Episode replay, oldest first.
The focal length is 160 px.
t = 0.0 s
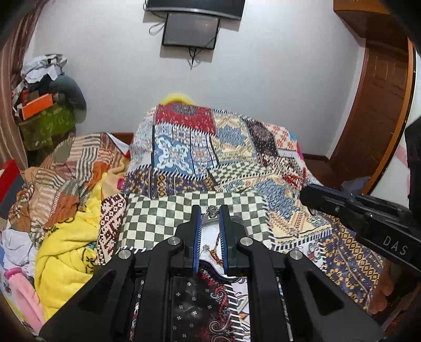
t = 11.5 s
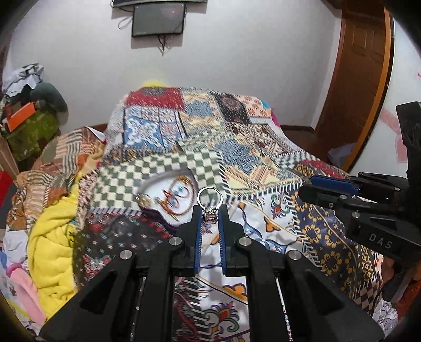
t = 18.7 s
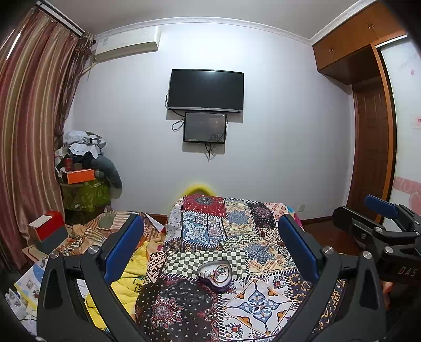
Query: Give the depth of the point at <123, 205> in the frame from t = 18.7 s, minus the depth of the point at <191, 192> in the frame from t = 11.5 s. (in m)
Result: 1.367
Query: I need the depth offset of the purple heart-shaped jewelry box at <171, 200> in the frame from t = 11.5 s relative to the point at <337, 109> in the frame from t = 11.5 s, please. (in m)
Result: -1.223
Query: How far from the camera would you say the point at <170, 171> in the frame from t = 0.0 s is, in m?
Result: 0.422
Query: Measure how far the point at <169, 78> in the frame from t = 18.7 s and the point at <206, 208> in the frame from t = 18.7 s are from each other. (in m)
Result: 1.352
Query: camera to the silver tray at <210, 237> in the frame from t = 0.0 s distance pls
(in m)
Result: 0.225
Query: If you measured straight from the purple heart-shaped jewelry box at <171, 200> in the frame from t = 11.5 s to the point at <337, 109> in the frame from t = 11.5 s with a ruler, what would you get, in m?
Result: 2.200
